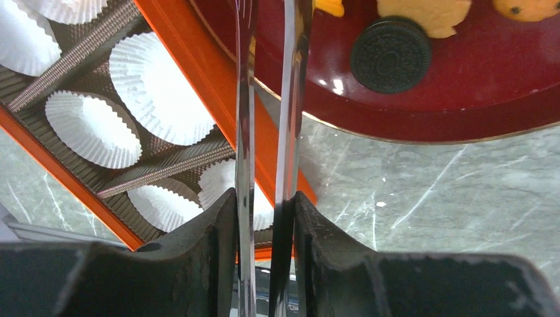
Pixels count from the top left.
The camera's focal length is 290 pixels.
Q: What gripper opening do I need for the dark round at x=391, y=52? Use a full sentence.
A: The dark round at x=391, y=52 is roughly 4.4 centimeters across.
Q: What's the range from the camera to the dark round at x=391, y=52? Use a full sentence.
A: From the viewpoint of this photo, the dark round at x=391, y=52 is 16.1 centimeters away.
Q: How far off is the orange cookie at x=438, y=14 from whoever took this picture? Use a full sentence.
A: Looking through the camera, the orange cookie at x=438, y=14 is about 14.6 centimeters away.
